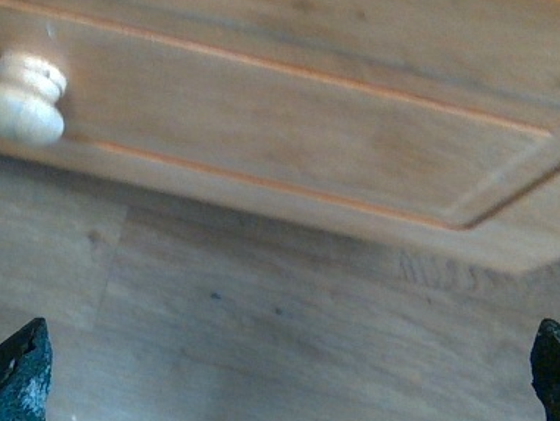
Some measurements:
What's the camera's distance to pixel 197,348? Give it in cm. 46.3
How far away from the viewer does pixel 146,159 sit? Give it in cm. 19.9
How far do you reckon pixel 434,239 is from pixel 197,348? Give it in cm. 29.0
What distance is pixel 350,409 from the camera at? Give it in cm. 46.9
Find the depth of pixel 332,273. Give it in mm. 504
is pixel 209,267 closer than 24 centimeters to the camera no
